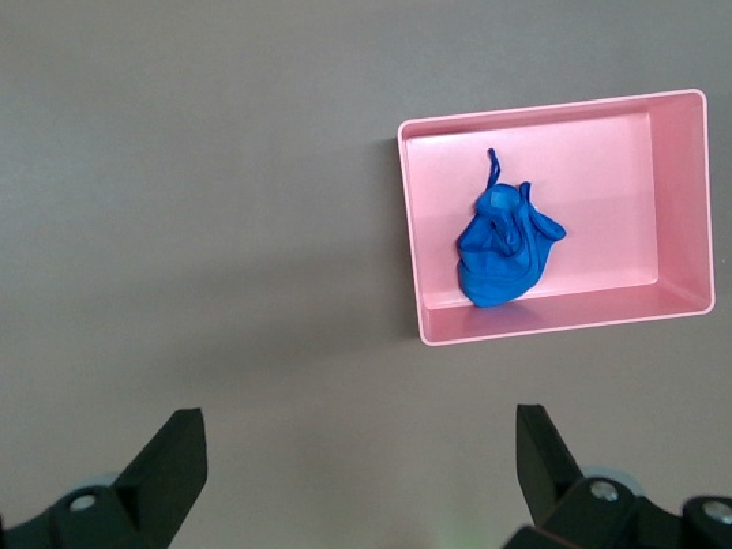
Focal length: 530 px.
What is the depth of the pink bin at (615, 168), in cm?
58.1
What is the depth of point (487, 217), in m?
0.62
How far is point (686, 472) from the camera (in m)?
0.69
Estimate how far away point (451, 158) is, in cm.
63.7
